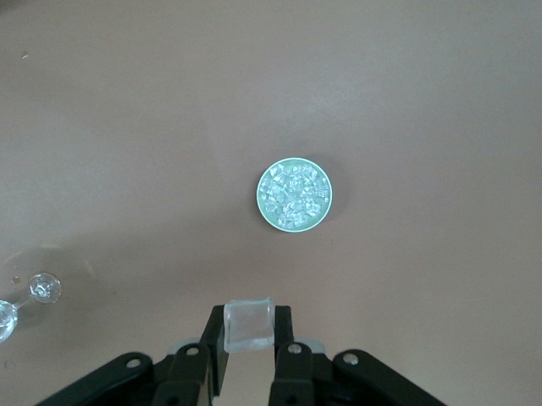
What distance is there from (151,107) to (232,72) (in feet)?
0.547

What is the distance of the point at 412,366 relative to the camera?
0.697m

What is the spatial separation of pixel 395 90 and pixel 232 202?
37.0 centimetres

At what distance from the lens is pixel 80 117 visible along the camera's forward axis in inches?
24.37

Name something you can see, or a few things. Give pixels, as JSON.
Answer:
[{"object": "clear ice cube", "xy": [248, 323]}]

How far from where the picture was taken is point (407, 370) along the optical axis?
0.699m

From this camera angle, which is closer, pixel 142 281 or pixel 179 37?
pixel 179 37

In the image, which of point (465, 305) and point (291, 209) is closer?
point (291, 209)

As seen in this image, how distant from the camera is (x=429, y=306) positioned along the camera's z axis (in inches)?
26.41

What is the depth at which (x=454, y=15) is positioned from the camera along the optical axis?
57.4 cm

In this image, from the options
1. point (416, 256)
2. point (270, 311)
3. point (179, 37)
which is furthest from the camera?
point (416, 256)

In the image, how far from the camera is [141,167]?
633mm

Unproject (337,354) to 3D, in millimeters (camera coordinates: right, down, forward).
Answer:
(22, 51, 110)

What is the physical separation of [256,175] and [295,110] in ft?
0.468

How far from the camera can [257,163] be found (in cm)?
62.7

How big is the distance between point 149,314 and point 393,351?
0.522 meters

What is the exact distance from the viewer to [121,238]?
65.8cm

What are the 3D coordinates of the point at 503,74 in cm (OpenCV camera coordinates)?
(41.8, -23.7, 58.8)
